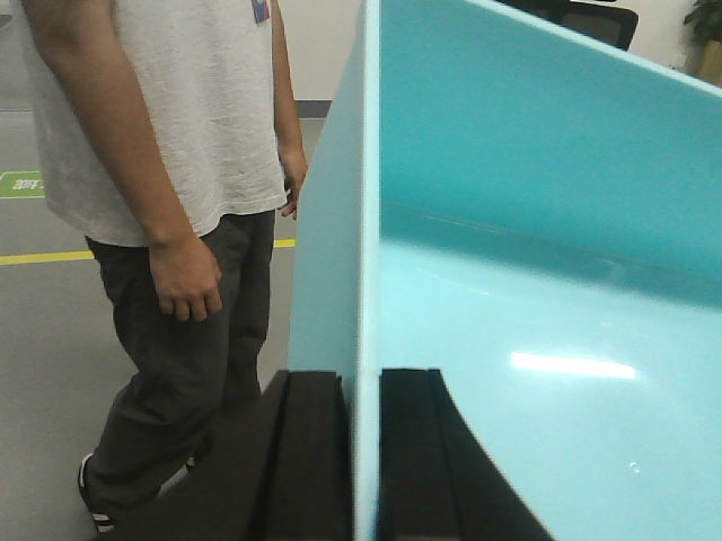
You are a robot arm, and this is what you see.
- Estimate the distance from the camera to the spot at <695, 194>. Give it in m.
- Approximately 0.247 m
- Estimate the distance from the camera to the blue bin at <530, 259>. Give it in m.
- Approximately 0.261 m
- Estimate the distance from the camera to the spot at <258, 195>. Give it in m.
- Approximately 0.921 m
